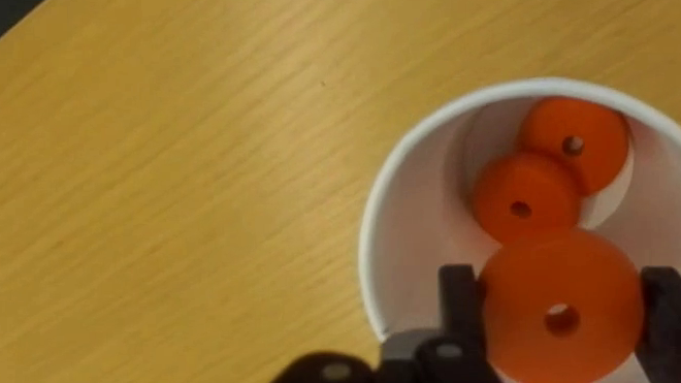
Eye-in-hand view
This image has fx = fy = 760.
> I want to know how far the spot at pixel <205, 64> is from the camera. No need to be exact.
0.30m
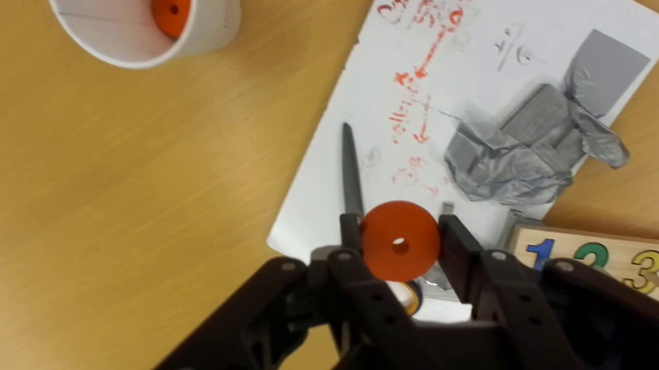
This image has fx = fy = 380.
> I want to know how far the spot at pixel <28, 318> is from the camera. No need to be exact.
0.43m
